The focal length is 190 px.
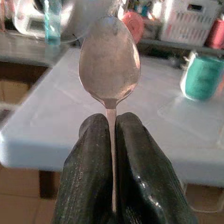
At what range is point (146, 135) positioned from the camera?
7.6cm

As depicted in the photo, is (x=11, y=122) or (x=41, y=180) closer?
(x=11, y=122)

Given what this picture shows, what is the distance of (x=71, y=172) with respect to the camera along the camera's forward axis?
60 millimetres

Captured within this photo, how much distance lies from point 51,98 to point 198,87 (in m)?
0.327

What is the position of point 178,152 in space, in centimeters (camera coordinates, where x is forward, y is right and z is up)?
(26.7, 9.1, -5.5)

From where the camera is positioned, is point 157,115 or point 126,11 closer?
point 157,115

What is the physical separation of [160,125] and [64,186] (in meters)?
0.283

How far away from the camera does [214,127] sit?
350 mm

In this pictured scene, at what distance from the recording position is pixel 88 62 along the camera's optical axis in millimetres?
123

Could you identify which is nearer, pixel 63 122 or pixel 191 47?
pixel 63 122

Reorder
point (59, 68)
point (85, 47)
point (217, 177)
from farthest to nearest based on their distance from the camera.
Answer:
point (59, 68)
point (217, 177)
point (85, 47)

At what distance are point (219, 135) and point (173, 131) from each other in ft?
0.269

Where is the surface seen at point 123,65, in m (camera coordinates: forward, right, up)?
(0.124, 0.007, 0.030)

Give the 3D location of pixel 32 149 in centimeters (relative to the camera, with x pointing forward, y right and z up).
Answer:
(22.4, -9.8, -4.6)

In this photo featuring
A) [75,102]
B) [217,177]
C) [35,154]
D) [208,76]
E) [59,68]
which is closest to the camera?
[35,154]

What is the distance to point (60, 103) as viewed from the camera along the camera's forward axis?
328 mm

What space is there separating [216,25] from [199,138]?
820 millimetres

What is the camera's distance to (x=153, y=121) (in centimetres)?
33.1

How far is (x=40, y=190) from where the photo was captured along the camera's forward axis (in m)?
0.914

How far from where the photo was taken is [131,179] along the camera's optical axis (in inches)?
2.44

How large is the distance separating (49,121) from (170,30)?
80.1 centimetres

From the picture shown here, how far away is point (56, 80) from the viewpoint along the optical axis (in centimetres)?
42.8

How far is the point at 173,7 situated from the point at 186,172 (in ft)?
2.608
